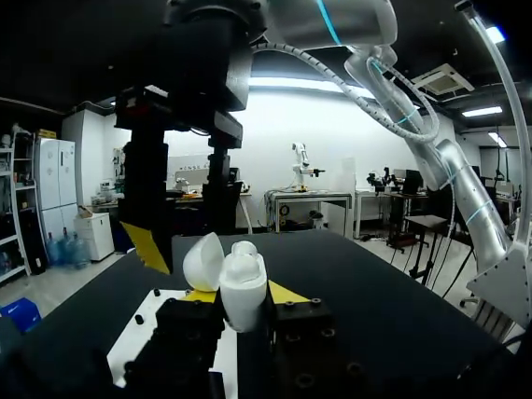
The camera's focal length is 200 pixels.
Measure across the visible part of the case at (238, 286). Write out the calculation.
Actual size: about 2.2 cm
Edge pixels: (219, 286), (266, 286)
Size in pixels = 266 - 219 = 47 px
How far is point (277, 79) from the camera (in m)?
2.428
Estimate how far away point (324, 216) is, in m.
3.183
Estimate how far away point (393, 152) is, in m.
2.962
